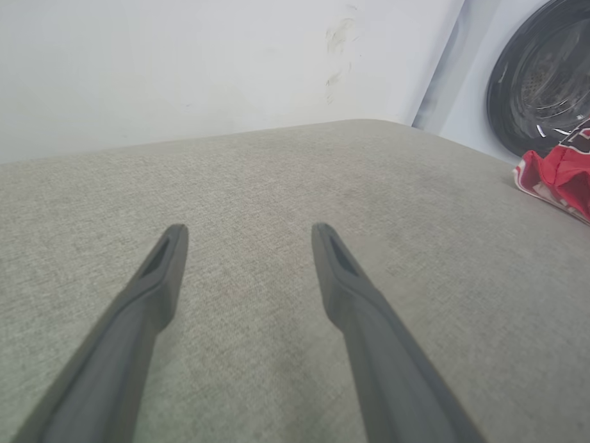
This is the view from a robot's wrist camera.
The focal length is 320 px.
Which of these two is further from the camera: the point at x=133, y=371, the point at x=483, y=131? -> Farther: the point at x=483, y=131
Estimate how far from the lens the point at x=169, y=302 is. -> 8.0 centimeters or so.
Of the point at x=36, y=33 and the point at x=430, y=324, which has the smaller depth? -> The point at x=430, y=324, it seems.
